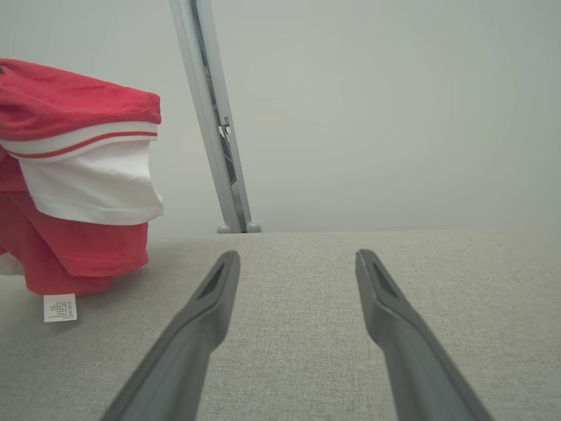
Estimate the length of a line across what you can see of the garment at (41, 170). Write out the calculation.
Actual size ~ 19.8 cm
Opposite edges: (41, 65), (41, 294)
Size in the image = 294 - 65 = 229 px
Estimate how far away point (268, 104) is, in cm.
61.8
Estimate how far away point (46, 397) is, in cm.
21.2
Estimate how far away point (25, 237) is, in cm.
24.8
